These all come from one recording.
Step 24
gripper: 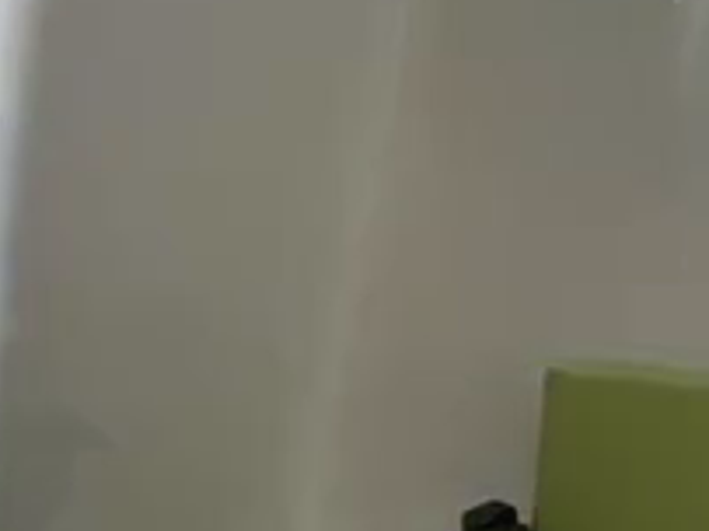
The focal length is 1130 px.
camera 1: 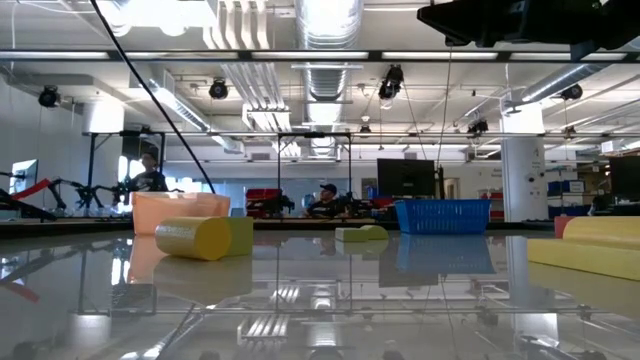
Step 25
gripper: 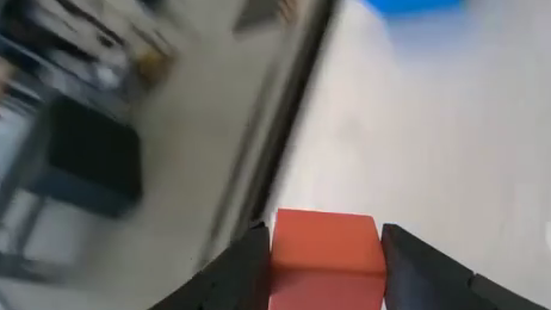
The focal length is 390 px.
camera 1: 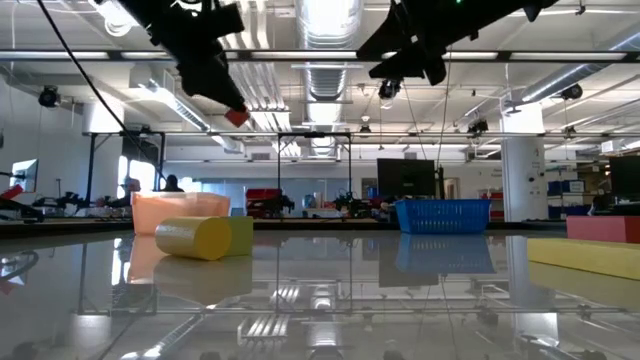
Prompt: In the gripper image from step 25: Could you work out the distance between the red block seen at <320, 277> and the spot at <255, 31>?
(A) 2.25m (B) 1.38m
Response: (A) 2.25m

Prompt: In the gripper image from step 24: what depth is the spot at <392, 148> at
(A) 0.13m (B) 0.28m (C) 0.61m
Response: (A) 0.13m

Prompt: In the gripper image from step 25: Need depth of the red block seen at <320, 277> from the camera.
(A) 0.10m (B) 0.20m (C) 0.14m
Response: (A) 0.10m

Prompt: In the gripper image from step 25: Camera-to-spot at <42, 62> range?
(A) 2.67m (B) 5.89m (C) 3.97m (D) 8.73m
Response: (A) 2.67m

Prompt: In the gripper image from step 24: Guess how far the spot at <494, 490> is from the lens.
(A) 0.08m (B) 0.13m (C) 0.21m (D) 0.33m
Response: (B) 0.13m

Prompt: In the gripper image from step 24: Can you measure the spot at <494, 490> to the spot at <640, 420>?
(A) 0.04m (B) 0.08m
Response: (A) 0.04m

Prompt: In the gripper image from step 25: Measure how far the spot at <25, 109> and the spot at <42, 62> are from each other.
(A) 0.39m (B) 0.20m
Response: (A) 0.39m

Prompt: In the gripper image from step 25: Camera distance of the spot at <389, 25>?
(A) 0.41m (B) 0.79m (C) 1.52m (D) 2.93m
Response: (A) 0.41m

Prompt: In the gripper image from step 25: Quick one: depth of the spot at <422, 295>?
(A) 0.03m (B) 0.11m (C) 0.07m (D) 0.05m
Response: (C) 0.07m

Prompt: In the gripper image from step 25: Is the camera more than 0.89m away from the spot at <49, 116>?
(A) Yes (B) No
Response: (A) Yes

